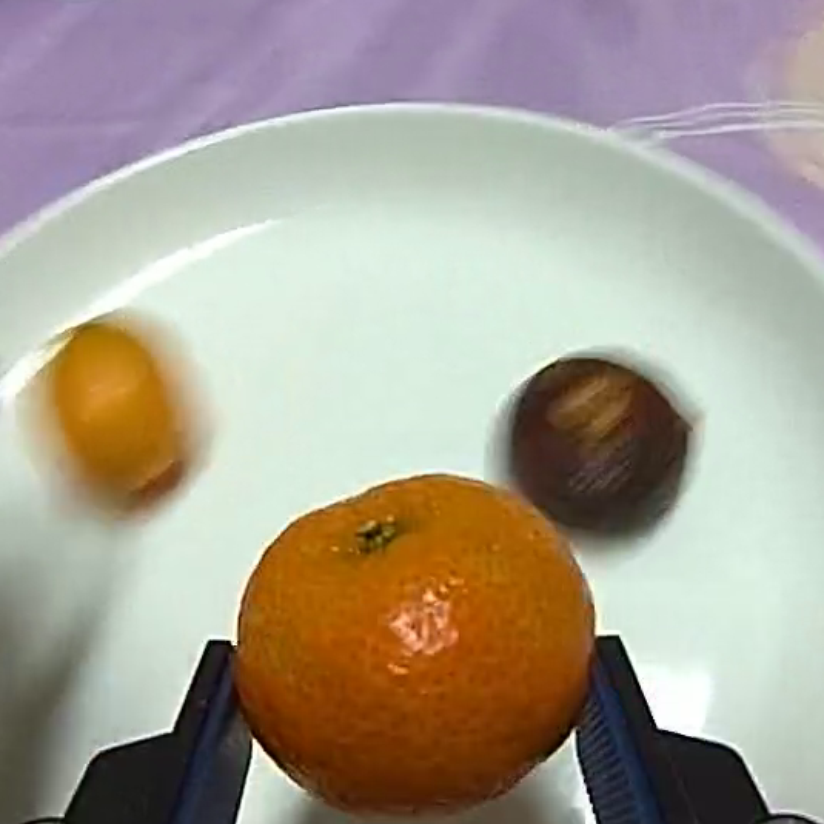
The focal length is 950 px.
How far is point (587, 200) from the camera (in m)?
0.225
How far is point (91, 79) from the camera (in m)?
0.353
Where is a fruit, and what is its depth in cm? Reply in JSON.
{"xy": [421, 619], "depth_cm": 10.0}
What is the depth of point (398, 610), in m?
0.101
